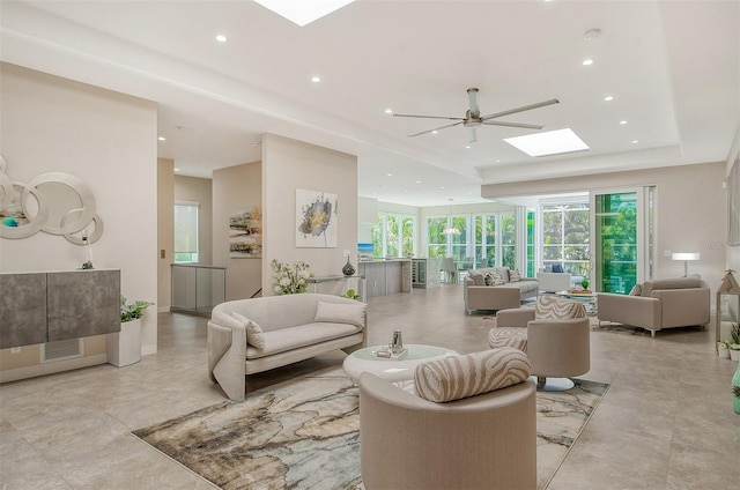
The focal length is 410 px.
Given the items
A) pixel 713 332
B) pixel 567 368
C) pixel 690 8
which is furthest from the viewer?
pixel 713 332

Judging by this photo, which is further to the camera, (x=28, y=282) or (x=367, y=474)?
(x=28, y=282)

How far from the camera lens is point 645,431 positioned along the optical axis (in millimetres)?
2908

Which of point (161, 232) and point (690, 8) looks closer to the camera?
point (690, 8)

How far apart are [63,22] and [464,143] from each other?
249 inches

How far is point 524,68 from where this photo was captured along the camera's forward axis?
4523mm

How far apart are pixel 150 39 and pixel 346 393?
3.83 metres

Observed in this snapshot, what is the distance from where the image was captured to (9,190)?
3.91 metres

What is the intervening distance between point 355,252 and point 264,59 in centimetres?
407

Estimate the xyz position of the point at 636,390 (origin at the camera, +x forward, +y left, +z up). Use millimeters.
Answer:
(3768, -2454, -1336)

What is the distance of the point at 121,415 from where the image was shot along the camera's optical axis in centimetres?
318

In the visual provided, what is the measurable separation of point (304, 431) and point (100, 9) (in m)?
3.83

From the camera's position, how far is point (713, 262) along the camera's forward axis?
8.27m

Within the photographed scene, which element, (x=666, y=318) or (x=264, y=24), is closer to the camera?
(x=264, y=24)

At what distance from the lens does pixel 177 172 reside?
952 cm

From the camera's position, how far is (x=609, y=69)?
4.52 metres

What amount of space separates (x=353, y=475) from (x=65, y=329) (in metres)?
3.34

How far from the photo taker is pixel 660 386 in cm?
385

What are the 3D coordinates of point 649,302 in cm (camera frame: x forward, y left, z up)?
(600, -409, -84)

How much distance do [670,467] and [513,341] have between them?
1.57m

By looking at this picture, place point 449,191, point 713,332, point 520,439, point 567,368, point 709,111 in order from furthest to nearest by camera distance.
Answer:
point 449,191 > point 713,332 > point 709,111 > point 567,368 > point 520,439

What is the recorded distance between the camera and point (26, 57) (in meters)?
3.75

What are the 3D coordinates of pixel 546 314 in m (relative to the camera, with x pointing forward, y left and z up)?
(4.06, -1.75, -0.69)
